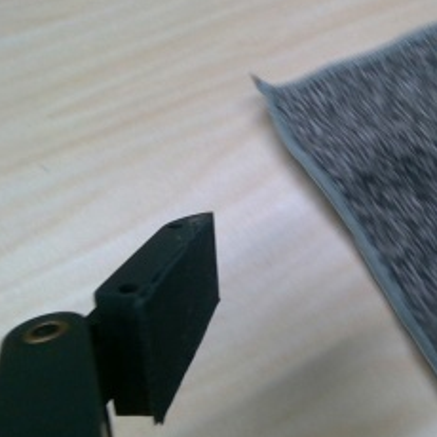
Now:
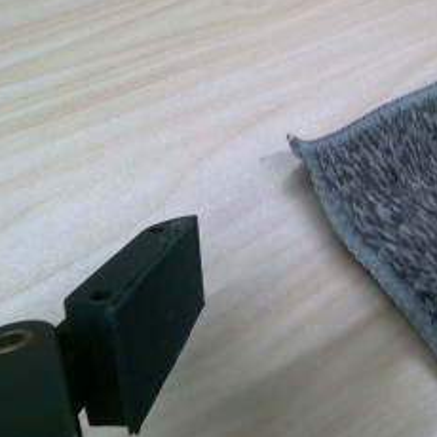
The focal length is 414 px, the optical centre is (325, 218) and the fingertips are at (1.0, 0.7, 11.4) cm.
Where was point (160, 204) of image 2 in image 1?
[187, 187]
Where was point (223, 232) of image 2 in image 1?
[233, 210]
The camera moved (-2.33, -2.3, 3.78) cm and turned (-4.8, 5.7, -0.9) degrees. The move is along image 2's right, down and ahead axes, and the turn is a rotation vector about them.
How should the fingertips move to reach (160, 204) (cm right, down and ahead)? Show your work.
In image 1: (187, 187)
Lens distortion: small
Corrected for the turn = (187, 187) rotated by (4.8, -5.7, 0.9) degrees = (139, 147)
Disparity in y = 147 - 204 = -57 px
Pixels from centre = 147 - 218 = -71 px
Depth = (focal length · move down - pixels from centre · move ahead) / disparity = (414 · (-2.3) - (-71) · 3.78) / (-57) = (-952.2 - (-268.38)) / (-57) = -683.82 / (-57) = 12.0 cm
Right of the camera = (x - centre x) · depth / focal length = (160 - 325) · 12.0 / 414 = -4.8 cm
Down from the camera = (y - centre y) · depth / focal length = (204 - 218) · 12.0 / 414 = -0.4 cm
Offset = (right, down, depth) - fingertips = (-4.8, -0.4, 12.0) - (1.0, 0.7, 11.4) = (-5.8, -1.1, 0.6) cm
Between the fingers? no
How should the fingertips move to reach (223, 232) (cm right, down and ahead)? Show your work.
In image 1: (233, 210)
Lens distortion: small
Corrected for the turn = (233, 210) rotated by (4.8, -5.7, 0.9) degrees = (188, 173)
Disparity in y = 173 - 232 = -59 px
Pixels from centre = 173 - 218 = -45 px
Depth = (focal length · move down - pixels from centre · move ahead) / disparity = (414 · (-2.3) - (-45) · 3.78) / (-59) = (-952.2 - (-170.1)) / (-59) = -782.1 / (-59) = 13.3 cm
Right of the camera = (x - centre x) · depth / focal length = (223 - 325) · 13.3 / 414 = -3.3 cm
Down from the camera = (y - centre y) · depth / focal length = (232 - 218) · 13.3 / 414 = 0.4 cm
Offset = (right, down, depth) - fingertips = (-3.3, 0.4, 13.3) - (1.0, 0.7, 11.4) = (-4.3, -0.3, 1.9) cm
Between the fingers? no
